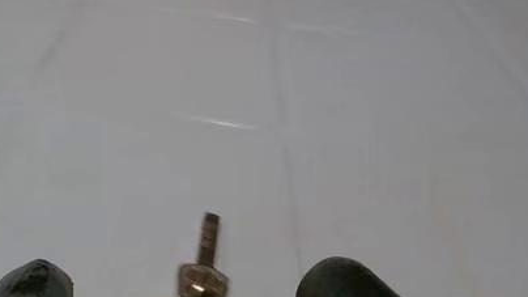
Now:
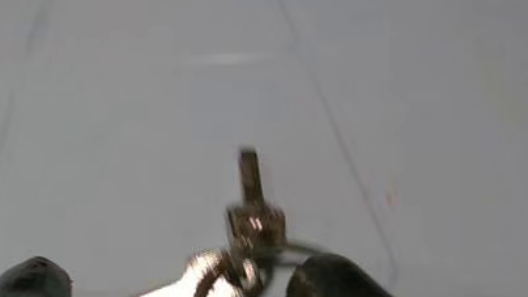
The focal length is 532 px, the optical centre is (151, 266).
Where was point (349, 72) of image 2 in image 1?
[319, 161]
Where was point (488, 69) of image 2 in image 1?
[435, 188]
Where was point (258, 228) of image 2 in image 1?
[200, 290]
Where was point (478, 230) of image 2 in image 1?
out of view
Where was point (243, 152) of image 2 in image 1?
[208, 214]
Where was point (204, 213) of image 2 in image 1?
[160, 264]
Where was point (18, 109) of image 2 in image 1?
[19, 124]
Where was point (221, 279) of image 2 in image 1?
out of view
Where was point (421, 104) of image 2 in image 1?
[371, 206]
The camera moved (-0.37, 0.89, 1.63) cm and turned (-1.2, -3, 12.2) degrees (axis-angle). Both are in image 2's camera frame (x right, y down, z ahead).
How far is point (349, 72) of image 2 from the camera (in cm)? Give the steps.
Match in image 1: (319, 161)
Lens distortion: small
With the camera's turn undone = (319, 161) rotated by (1.2, 3, -12.2) degrees = (323, 111)
Shift in y = 111 - 72 = 39 px
Pixels from centre = 111 - 266 = -155 px
Depth = (focal length * move down - pixels from centre * move ahead) / shift = (532 * 0.89 - (-155) * 1.63) / 39 = (473.48 - (-252.65)) / 39 = 726.13 / 39 = 18.6 cm
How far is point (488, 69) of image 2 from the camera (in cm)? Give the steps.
Match in image 1: (435, 188)
Lens distortion: small
With the camera's turn undone = (435, 188) rotated by (1.2, 3, -12.2) degrees = (448, 111)
Shift in y = 111 - 69 = 42 px
Pixels from centre = 111 - 266 = -155 px
Depth = (focal length * move down - pixels from centre * move ahead) / shift = (532 * 0.89 - (-155) * 1.63) / 42 = (473.48 - (-252.65)) / 42 = 726.13 / 42 = 17.3 cm
